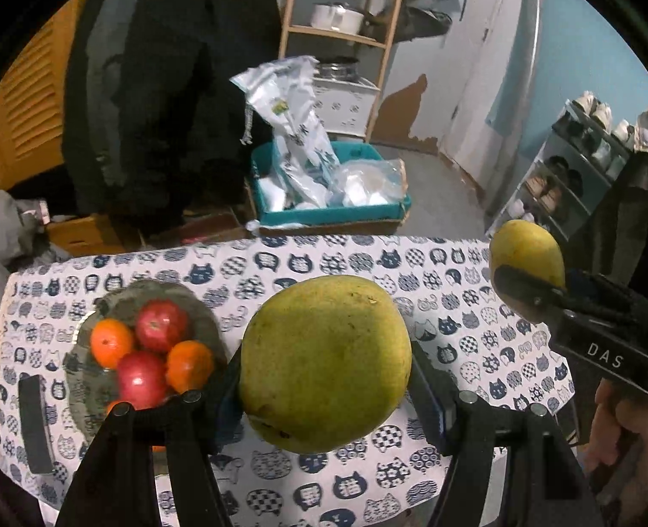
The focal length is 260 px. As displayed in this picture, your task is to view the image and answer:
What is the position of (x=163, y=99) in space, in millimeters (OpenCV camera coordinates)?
(-287, -298, 337)

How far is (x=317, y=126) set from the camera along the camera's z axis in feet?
1.948

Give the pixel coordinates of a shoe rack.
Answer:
[565,184]

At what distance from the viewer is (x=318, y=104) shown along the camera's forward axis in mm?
627

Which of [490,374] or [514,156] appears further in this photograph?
[514,156]

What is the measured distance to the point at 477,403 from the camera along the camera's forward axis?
0.064 m

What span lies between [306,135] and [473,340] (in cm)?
55.8

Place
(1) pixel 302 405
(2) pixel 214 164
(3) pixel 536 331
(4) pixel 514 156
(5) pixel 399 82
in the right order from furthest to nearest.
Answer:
(5) pixel 399 82 > (4) pixel 514 156 > (2) pixel 214 164 > (3) pixel 536 331 > (1) pixel 302 405

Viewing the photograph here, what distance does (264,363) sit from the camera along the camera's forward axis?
0.077m

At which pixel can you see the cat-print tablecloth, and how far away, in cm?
[437, 286], 43.1 cm

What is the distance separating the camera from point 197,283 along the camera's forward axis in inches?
13.58

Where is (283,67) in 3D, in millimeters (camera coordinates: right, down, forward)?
(-82, -397, 415)

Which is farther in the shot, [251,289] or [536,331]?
[536,331]

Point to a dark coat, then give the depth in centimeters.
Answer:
[168, 94], 33.7 centimeters

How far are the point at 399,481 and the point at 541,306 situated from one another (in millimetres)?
250

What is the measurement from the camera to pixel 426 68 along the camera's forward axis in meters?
1.202

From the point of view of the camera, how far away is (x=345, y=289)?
0.325 ft

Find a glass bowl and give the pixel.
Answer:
(87, 393)

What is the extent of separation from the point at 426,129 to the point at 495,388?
177.8cm

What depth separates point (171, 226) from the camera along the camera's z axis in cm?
74.3

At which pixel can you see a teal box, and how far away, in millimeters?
(330, 214), 528 millimeters

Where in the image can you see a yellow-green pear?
(326, 363)

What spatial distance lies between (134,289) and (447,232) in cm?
123.4
